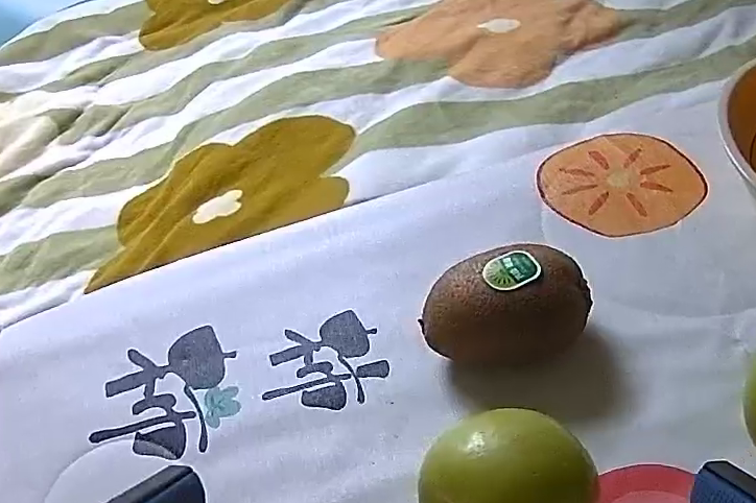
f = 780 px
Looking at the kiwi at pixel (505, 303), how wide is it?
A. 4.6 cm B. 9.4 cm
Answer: A
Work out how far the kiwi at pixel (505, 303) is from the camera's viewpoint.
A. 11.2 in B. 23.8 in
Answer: A
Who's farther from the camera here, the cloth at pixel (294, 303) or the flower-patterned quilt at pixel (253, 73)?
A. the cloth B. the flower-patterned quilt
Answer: B
